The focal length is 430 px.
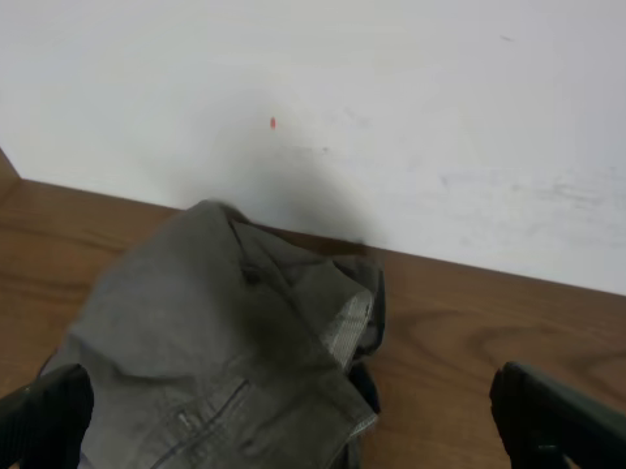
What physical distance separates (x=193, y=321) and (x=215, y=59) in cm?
23.5

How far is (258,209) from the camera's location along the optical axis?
0.522 meters

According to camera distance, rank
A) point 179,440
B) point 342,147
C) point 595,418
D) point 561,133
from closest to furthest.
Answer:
point 595,418
point 179,440
point 561,133
point 342,147

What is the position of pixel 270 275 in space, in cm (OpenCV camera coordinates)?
(-4.1, 3.9, 40.7)

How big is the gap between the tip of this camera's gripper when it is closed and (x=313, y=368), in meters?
0.280

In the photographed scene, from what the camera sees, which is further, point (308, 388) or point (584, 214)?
point (584, 214)

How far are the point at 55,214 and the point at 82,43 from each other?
0.246 metres

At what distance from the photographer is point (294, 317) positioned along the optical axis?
38.6cm

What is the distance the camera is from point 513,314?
1.647 feet

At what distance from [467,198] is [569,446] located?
1.298ft

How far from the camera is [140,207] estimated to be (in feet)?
1.796

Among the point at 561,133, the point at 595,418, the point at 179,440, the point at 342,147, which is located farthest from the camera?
the point at 342,147

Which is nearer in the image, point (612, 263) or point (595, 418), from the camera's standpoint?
point (595, 418)

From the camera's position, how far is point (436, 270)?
20.82 inches

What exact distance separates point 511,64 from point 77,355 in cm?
42.8

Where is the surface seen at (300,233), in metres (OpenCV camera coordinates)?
(-0.017, -0.001, 0.545)

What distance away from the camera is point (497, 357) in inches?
18.47

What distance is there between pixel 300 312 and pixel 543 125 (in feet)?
0.863

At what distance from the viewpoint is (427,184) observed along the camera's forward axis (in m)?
0.440

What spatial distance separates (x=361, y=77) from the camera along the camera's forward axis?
1.171ft

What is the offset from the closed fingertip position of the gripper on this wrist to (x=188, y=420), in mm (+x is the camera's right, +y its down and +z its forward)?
(-97, 118, 245)

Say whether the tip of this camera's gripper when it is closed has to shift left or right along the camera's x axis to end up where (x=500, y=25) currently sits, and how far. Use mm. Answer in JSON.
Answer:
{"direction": "right", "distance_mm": 138}

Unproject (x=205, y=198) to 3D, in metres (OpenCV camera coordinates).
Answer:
(-0.135, -0.045, 0.524)

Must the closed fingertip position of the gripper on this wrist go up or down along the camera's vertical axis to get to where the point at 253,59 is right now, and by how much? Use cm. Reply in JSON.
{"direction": "up", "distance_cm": 18.4}

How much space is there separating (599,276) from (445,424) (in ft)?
0.857

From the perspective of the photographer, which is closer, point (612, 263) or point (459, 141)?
point (459, 141)

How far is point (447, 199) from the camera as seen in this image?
0.452m
